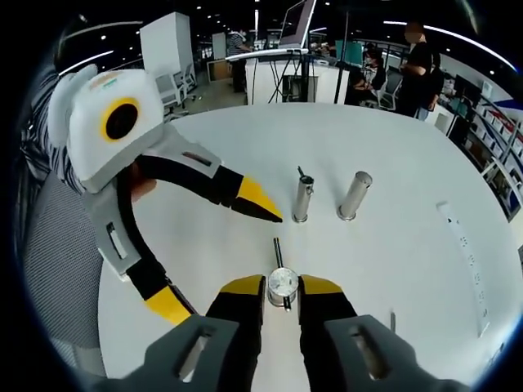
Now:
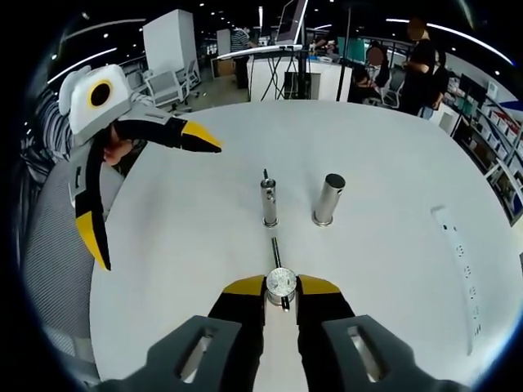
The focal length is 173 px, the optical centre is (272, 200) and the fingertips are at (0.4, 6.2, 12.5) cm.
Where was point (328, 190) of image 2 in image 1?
[357, 186]
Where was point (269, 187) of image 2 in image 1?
[308, 183]
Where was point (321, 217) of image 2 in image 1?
[347, 212]
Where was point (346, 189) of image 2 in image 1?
[372, 185]
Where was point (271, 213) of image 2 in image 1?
[303, 209]
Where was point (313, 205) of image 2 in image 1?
[337, 201]
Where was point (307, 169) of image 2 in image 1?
[324, 167]
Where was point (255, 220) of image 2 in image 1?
[284, 217]
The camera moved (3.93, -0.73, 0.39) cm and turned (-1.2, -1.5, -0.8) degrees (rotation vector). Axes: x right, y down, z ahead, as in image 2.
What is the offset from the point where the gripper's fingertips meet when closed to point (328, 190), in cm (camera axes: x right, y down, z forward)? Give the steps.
Match in image 1: (357, 186)
Lens distortion: too large to triangulate
Estimated depth ≈ 15.6 cm
Right of the camera ≈ 5.2 cm
Down from the camera ≈ -0.9 cm
From the fingertips = (right, down, depth) − fingertips = (5.2, -0.9, 15.6) − (0.4, 6.2, 12.5) = (4.8, -7.1, 3.1) cm
Would the fingertips close on that exact spot? no
